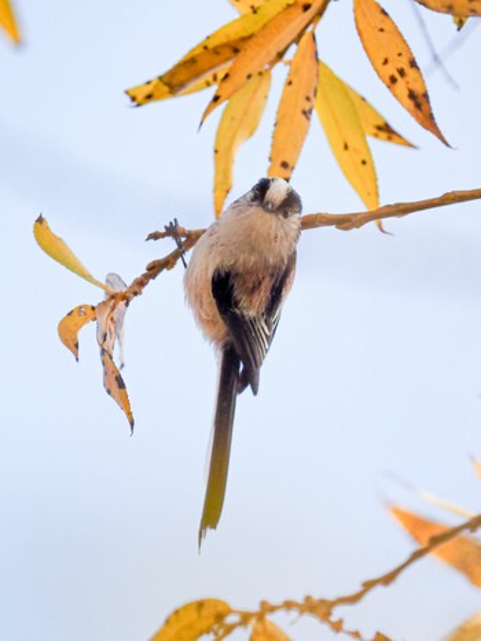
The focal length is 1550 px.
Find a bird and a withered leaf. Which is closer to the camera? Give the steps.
Bird: pixel (242, 305), depth: about 61.9 cm
Withered leaf: pixel (74, 325), depth: about 50.6 cm
Depths: 50.6 < 61.9
Closer to the camera: withered leaf
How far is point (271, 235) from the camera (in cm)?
63.1
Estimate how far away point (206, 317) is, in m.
0.63
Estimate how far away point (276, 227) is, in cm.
63.5
